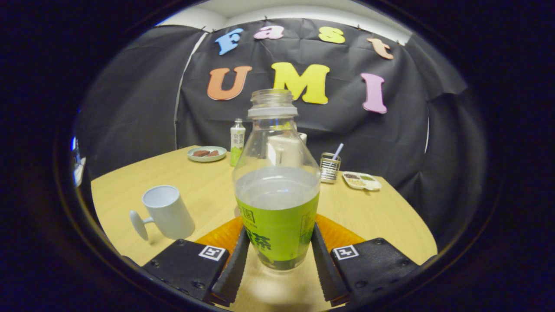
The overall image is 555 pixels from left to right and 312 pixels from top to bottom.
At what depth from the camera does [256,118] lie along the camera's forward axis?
94 millimetres

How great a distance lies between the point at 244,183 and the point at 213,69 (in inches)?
43.68

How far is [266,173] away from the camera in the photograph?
0.09 meters

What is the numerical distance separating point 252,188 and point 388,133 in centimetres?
85.2

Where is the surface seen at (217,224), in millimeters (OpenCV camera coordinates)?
(-131, 154, 235)

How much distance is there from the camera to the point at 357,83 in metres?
0.60

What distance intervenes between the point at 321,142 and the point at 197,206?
0.67m

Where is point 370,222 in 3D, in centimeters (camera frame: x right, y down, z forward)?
(23.0, 18.8, 26.8)

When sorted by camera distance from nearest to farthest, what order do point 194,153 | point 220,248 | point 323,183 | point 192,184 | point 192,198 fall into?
point 220,248 → point 192,198 → point 192,184 → point 323,183 → point 194,153

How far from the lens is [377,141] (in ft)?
2.13

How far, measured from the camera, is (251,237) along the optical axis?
0.10m

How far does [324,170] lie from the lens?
50.8cm

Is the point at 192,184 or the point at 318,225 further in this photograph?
the point at 192,184

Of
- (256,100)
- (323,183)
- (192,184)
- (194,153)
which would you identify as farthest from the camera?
(194,153)

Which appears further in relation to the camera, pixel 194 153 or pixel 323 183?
pixel 194 153

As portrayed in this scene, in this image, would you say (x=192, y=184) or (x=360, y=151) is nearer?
(x=192, y=184)

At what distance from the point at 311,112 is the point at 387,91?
1.766ft

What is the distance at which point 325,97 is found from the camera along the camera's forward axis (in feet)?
2.21

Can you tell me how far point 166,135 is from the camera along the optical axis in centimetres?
79.5

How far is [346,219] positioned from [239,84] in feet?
3.07

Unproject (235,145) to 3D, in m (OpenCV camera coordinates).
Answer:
(-0.183, -0.062, 0.530)

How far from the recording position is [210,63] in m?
0.71

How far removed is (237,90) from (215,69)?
1.076ft
